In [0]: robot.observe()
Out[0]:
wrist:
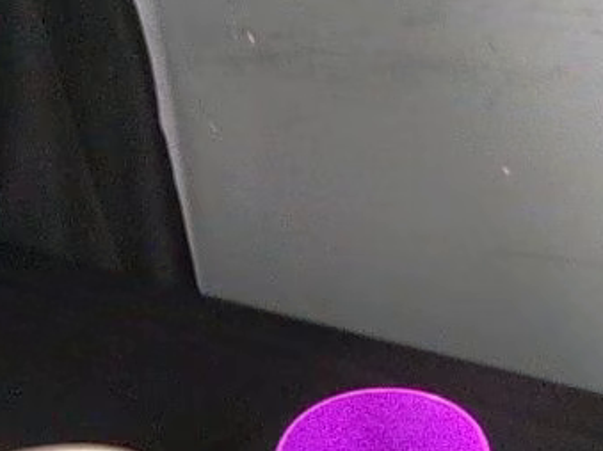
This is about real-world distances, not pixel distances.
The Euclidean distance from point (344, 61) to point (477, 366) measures 43.6 centimetres.
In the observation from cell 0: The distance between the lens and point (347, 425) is 16.7 centimetres.
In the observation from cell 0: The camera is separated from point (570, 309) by 70.3 centimetres.
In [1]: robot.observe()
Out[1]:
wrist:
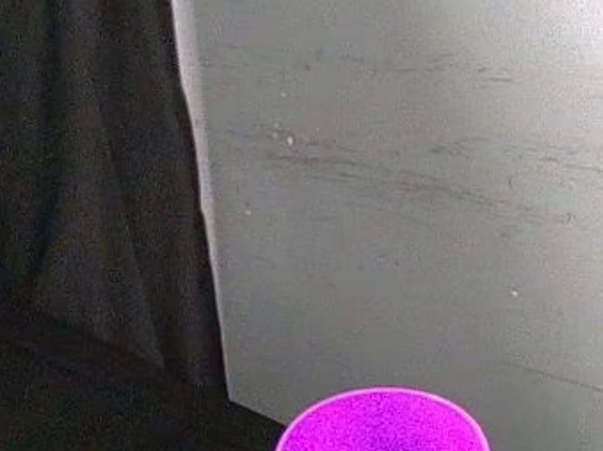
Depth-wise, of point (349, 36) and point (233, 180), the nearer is point (349, 36).
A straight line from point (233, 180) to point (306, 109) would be 17.6 centimetres long.
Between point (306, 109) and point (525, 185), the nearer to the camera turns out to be point (525, 185).
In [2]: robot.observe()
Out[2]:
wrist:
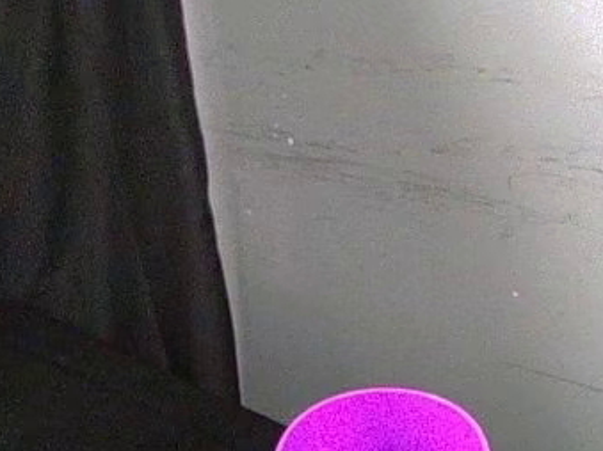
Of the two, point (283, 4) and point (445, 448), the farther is point (283, 4).
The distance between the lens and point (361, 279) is 89.5 centimetres.
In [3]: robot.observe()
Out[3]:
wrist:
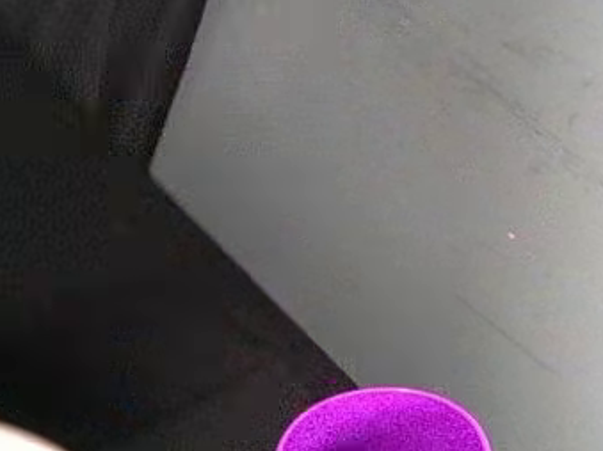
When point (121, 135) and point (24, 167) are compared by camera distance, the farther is point (121, 135).
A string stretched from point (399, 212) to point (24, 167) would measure 39.7 centimetres.
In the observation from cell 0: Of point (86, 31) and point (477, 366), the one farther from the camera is point (86, 31).
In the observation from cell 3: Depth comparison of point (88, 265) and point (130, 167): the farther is point (130, 167).
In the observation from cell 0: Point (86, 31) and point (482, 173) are 50.9 centimetres apart.
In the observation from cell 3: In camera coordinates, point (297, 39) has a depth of 81.5 centimetres.
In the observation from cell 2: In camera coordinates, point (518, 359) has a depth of 78.0 centimetres.
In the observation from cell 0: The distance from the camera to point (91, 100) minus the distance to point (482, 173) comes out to 18.1 centimetres.
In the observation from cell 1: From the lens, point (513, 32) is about 68.2 centimetres away.
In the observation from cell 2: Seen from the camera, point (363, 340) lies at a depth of 92.7 centimetres.
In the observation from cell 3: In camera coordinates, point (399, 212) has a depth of 76.0 centimetres.
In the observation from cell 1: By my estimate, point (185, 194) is 98.2 centimetres from the camera.
